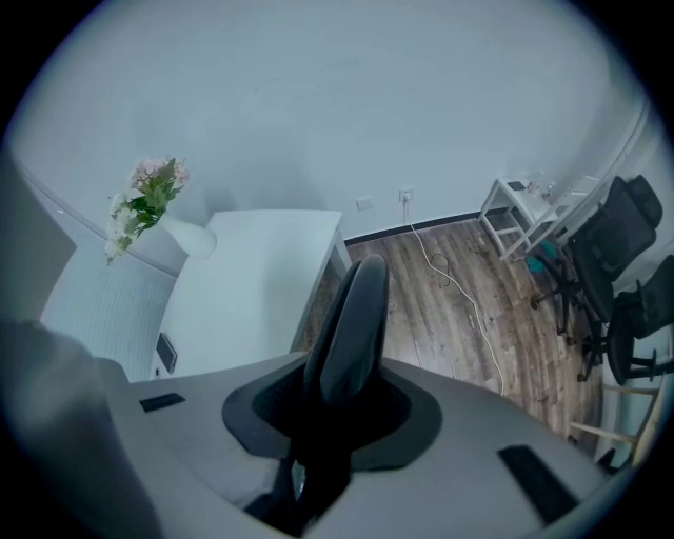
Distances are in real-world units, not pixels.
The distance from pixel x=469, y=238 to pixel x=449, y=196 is 41 centimeters.
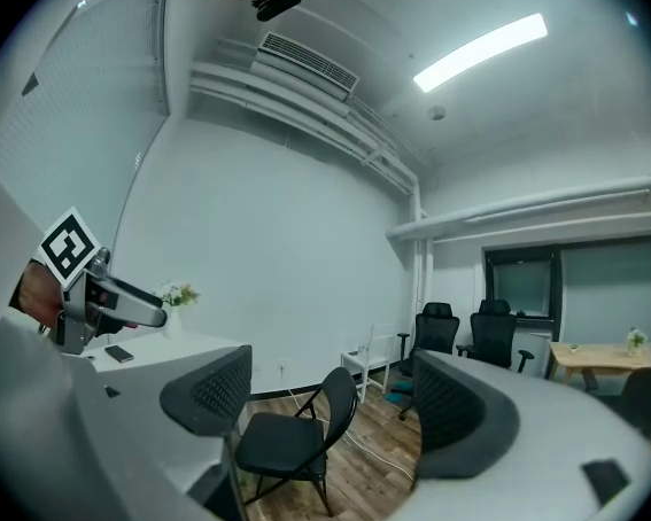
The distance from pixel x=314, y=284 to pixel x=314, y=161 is 146 centimeters.
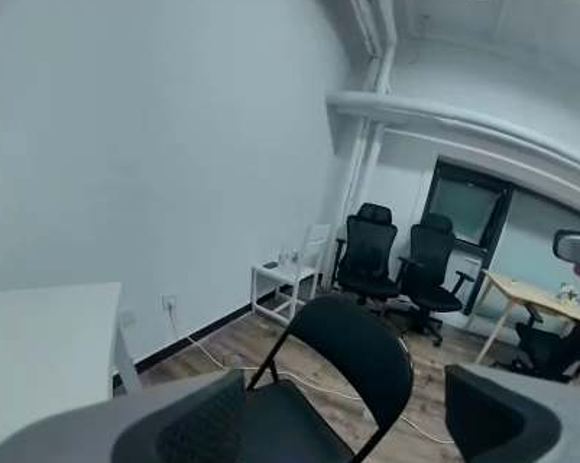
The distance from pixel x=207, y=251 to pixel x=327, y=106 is 180 centimeters.
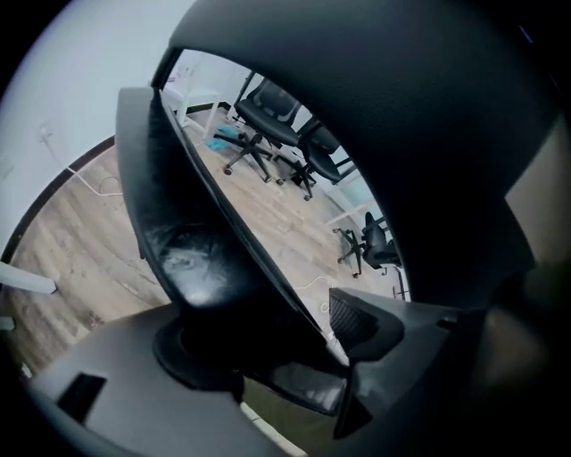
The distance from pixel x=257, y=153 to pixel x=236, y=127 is 65 centimeters.
